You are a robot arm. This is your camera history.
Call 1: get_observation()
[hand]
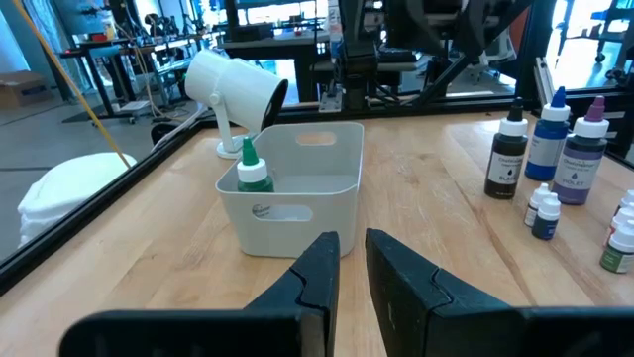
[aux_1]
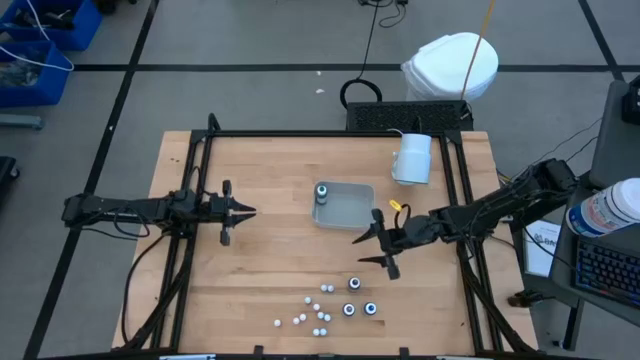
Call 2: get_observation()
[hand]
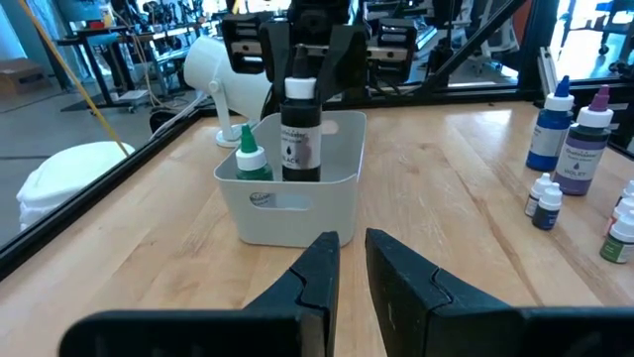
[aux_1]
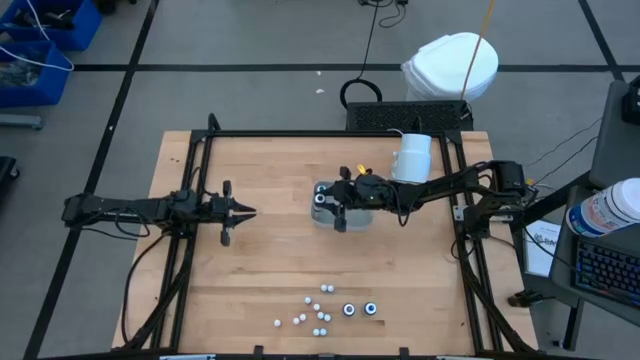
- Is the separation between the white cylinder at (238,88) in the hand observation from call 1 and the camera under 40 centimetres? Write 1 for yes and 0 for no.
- 0
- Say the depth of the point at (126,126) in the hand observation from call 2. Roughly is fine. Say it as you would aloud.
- Three hundred twenty-seven centimetres
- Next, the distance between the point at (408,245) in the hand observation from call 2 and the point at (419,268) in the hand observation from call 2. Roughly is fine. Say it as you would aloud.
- Twenty-six centimetres
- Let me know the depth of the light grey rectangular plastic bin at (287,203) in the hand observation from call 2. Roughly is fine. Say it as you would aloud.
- Thirty-one centimetres
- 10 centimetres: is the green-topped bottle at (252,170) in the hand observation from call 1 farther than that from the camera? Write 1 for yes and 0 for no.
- 1
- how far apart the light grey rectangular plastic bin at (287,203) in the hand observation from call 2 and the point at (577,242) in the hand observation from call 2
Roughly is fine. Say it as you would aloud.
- Twenty-eight centimetres
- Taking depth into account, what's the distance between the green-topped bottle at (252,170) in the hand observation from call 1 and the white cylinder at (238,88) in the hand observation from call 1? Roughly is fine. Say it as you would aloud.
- Twenty-six centimetres
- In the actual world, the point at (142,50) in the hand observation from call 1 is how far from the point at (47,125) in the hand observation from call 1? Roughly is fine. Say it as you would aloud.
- One hundred eighty-nine centimetres
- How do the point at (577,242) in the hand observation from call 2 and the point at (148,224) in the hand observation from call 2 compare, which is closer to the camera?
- The point at (577,242) in the hand observation from call 2
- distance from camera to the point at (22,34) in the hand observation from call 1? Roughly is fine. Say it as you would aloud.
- Four hundred fifty-five centimetres
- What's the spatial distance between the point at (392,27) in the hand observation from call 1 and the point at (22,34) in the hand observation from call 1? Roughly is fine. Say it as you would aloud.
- Six hundred thirty-three centimetres
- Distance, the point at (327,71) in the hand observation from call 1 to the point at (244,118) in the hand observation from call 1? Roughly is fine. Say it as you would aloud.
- Sixty-five centimetres
